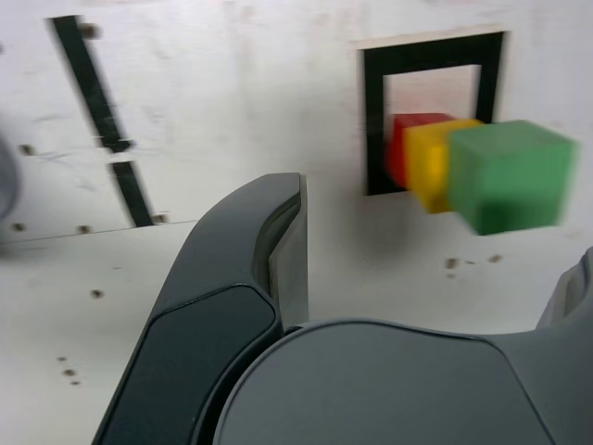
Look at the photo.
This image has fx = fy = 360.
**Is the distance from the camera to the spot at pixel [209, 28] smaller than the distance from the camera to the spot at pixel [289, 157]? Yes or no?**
Yes.

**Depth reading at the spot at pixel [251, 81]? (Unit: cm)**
24.5

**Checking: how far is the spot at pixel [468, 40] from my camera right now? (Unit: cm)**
23.7

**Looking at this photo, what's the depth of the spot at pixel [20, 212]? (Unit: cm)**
28.5

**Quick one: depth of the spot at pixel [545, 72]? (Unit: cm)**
24.8

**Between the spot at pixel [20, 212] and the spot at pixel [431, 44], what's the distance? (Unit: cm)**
33.1

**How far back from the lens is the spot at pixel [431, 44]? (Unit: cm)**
23.7

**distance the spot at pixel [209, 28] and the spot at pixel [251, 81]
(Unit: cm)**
4.1

